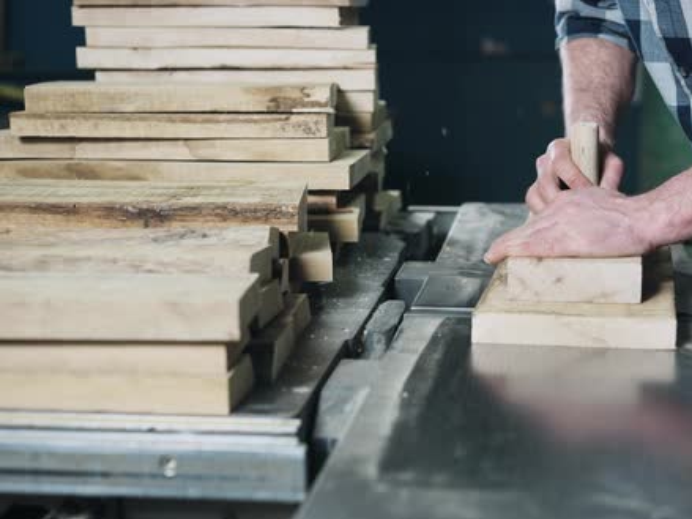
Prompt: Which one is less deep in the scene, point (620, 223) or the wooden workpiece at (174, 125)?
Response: point (620, 223)

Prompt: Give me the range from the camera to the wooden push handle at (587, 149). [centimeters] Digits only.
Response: 161.0

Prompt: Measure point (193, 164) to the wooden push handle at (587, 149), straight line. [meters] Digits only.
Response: 0.451

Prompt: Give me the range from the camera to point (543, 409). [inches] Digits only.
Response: 50.9

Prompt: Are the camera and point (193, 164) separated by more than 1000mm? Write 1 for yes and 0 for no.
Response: 1

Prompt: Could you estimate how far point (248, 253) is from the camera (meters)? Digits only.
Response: 1.387

